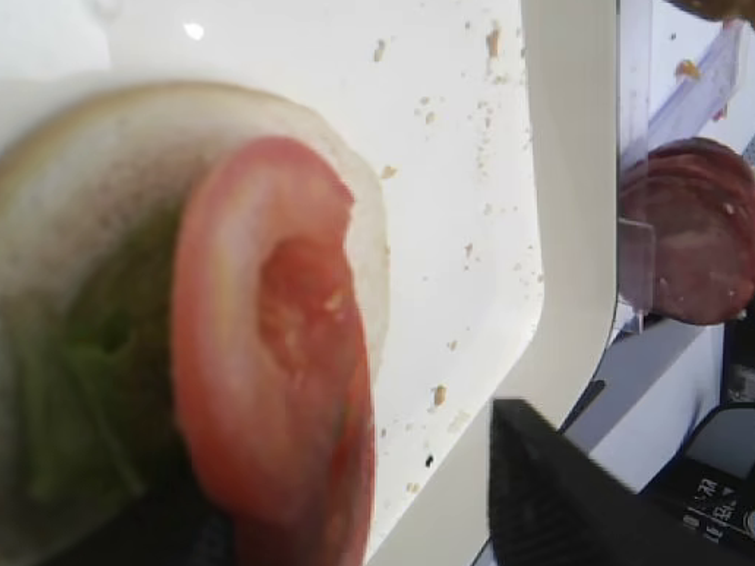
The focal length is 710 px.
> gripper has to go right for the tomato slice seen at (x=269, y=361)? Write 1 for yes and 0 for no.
0
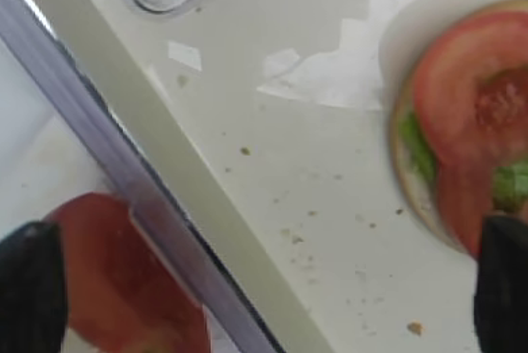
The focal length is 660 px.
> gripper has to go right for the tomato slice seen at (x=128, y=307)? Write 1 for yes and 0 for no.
0
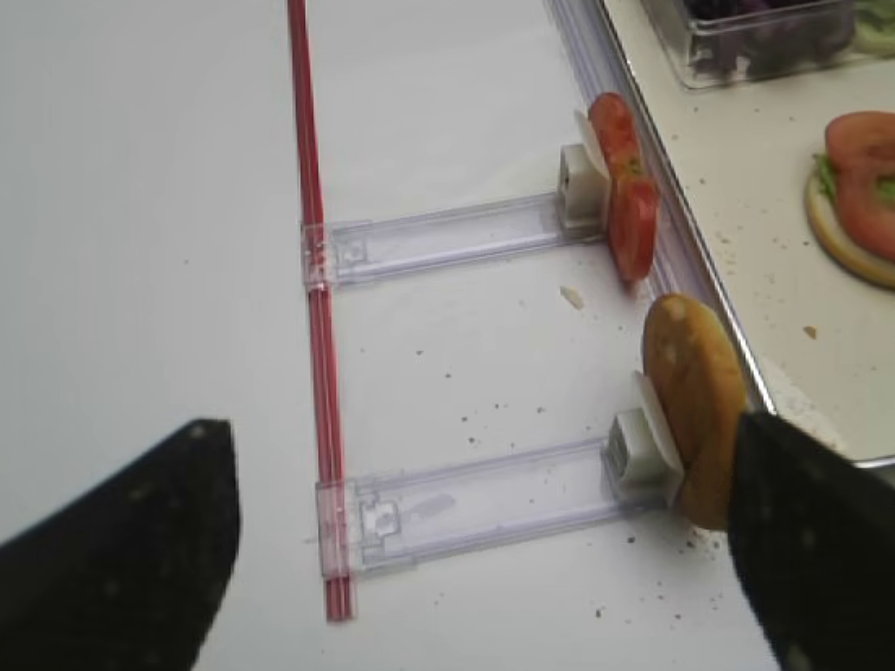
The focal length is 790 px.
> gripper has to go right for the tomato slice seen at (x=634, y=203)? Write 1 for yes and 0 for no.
1
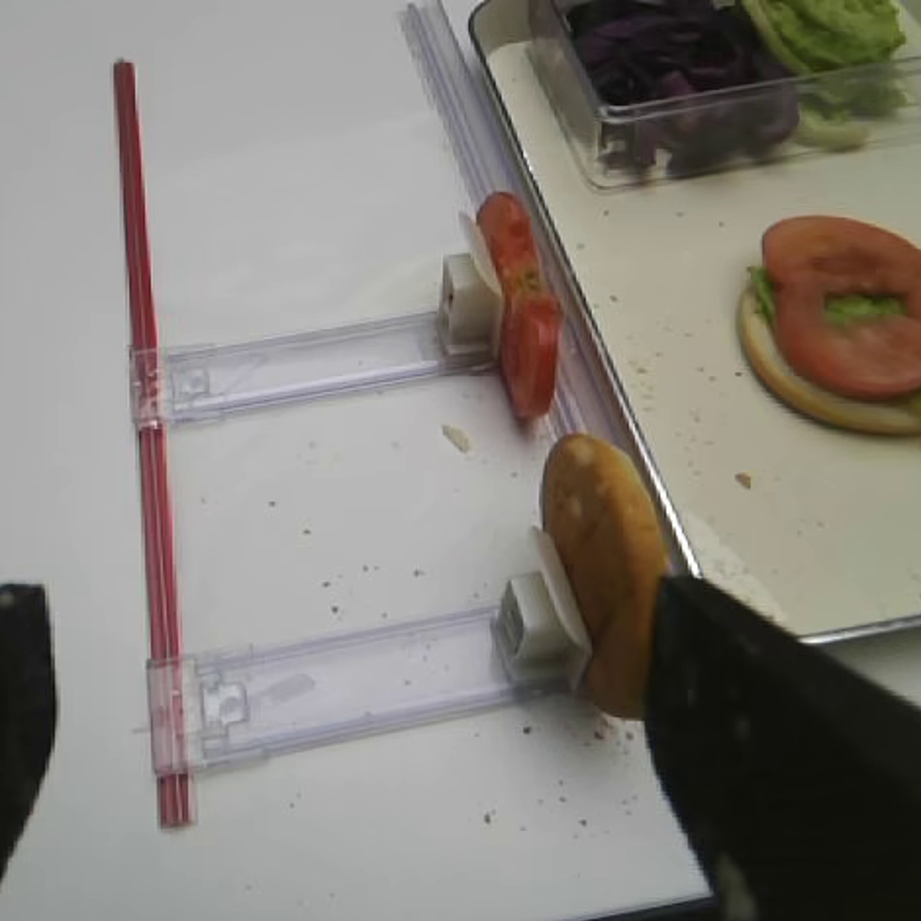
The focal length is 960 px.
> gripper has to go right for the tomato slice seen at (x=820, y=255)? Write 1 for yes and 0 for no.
1
